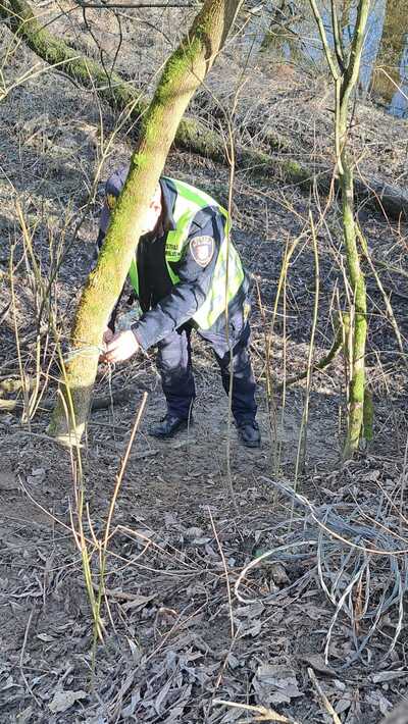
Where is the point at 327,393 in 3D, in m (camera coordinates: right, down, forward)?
(0.90, 0.23, 5.29)

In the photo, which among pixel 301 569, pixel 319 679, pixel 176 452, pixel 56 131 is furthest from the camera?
pixel 56 131

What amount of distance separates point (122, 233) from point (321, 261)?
13.2 feet

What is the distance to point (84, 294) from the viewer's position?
318 centimetres

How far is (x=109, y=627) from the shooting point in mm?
2482

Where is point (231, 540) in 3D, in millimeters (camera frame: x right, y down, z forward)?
(109, 723, 2922)

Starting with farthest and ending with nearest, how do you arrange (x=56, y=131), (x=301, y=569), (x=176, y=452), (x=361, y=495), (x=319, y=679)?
(x=56, y=131) > (x=176, y=452) > (x=361, y=495) > (x=301, y=569) > (x=319, y=679)

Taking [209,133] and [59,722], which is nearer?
[59,722]

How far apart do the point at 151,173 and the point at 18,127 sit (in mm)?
5888

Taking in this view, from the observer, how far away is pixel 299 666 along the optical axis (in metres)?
2.17

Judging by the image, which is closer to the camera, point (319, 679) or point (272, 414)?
point (319, 679)

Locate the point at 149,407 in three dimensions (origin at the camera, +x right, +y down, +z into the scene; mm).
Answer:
(-364, 303, 4828)

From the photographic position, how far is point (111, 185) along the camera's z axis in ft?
11.3

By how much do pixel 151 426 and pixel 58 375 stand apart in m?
0.69

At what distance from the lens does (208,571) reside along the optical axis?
103 inches

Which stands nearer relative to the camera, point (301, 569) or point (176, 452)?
point (301, 569)

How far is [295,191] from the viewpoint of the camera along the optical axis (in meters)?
7.54

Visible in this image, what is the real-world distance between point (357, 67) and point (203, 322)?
150 cm

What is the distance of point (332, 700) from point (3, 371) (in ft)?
11.0

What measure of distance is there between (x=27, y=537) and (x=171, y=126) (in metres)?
1.81

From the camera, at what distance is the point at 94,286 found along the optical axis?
3.13 m

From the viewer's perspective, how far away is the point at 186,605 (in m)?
2.52

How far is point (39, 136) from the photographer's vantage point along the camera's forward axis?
8211 mm
